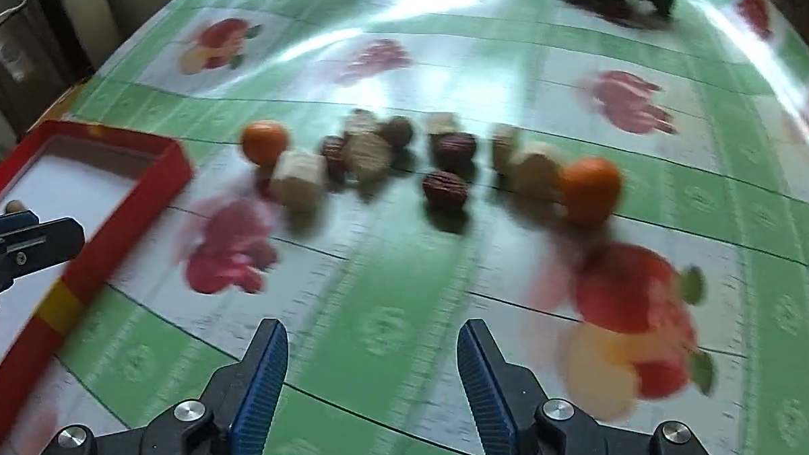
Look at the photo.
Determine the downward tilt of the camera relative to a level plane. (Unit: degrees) 49
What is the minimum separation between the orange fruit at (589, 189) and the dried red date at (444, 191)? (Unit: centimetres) 4.7
